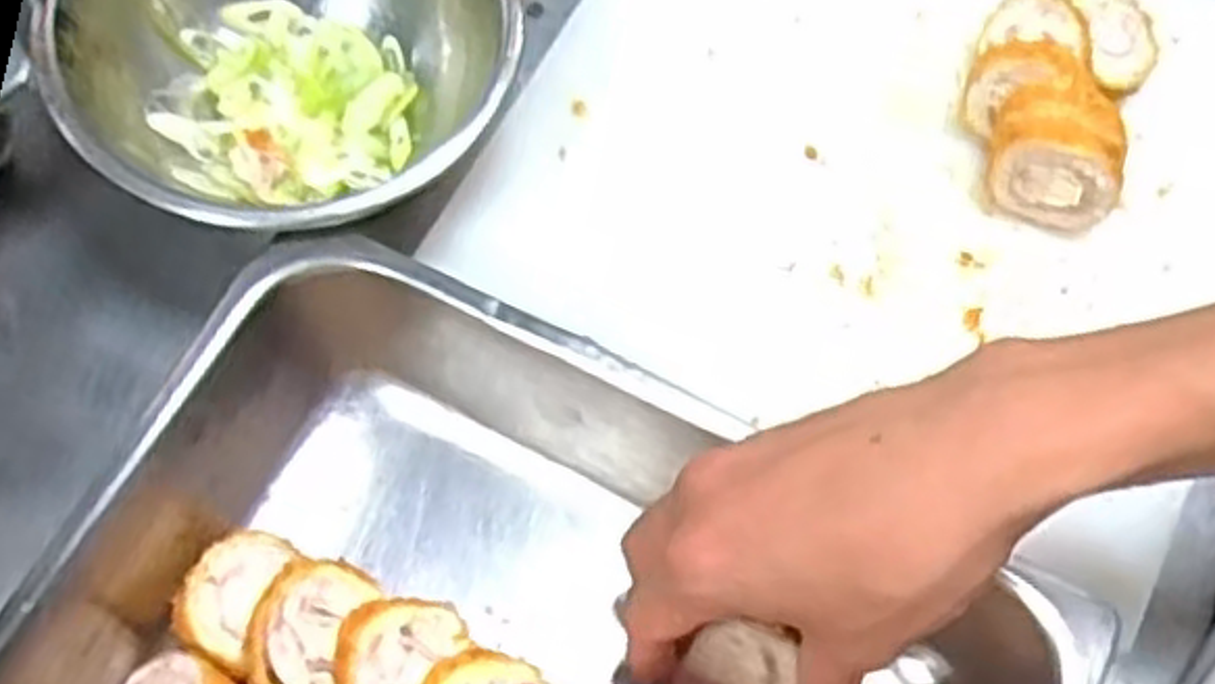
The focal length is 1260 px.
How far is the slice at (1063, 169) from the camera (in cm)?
49.8
